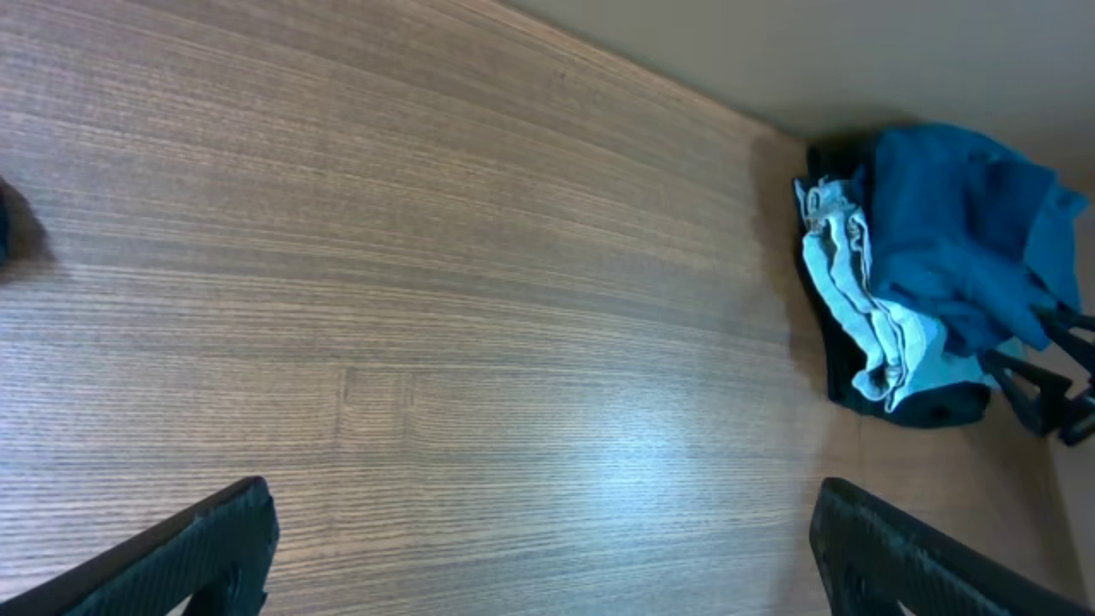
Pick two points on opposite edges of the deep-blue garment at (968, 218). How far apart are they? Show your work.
Actual span ≈ 21.5 cm
Edges: (960, 353), (974, 134)
Span in pixels = √((974 - 960)² + (353 - 134)²) = 219 px
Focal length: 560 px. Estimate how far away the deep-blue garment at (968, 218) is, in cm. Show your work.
Depth = focal length · actual span / span in pixels = 560 · 21.5 / 219 = 55.0 cm
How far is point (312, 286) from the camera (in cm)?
29.4
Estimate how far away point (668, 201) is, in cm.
46.1
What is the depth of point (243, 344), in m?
0.271
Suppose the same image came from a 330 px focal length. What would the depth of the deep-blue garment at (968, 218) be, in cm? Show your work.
Depth = focal length · actual span / span in pixels = 330 · 21.5 / 219 = 32.4 cm
